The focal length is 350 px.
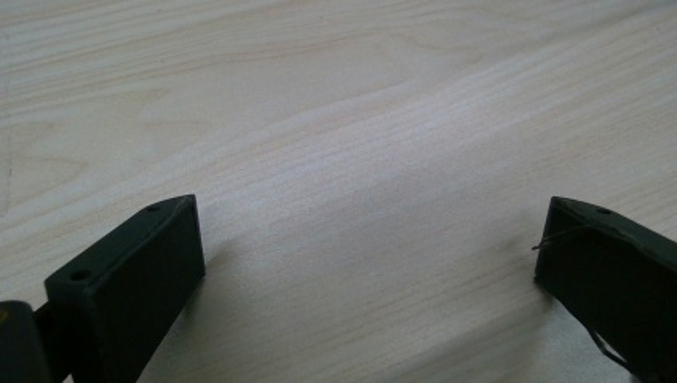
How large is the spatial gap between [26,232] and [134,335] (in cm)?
7.1

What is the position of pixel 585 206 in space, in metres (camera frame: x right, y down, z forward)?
(0.055, 0.003, 0.077)

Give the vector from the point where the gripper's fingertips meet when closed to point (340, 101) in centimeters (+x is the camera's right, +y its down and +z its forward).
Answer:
(-0.9, -4.0, 1.2)

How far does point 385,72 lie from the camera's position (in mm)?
132

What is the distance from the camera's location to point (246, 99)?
12.6 cm

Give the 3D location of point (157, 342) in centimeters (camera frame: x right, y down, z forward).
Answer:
(-3.7, 3.1, 7.1)

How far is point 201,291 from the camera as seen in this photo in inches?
3.80

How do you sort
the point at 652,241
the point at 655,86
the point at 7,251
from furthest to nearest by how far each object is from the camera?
the point at 655,86
the point at 7,251
the point at 652,241

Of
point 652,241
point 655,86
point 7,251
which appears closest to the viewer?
point 652,241

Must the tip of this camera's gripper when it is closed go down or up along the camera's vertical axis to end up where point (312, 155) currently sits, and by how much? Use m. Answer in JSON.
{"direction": "up", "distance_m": 0.019}

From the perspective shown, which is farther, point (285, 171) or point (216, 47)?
point (216, 47)

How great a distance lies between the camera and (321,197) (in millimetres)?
109

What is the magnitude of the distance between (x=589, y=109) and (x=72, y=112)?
187mm

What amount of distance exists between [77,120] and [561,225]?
15.4 cm

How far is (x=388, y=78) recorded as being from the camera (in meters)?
0.13

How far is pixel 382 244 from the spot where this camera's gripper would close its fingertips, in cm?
1.5

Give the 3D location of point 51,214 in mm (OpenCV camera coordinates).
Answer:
(-89, 7, 107)

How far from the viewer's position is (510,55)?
13.5cm

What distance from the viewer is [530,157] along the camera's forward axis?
11.5 centimetres

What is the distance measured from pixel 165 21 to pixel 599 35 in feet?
0.59

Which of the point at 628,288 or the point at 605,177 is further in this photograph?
the point at 605,177

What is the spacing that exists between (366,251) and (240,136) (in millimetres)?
58

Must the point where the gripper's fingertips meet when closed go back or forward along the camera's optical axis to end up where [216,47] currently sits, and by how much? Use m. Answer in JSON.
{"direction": "forward", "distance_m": 0.025}

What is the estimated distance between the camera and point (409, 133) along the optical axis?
11.9 centimetres

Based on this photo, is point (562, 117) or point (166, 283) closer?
point (166, 283)

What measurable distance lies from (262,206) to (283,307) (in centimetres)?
3.1

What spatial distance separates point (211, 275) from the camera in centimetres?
9.8
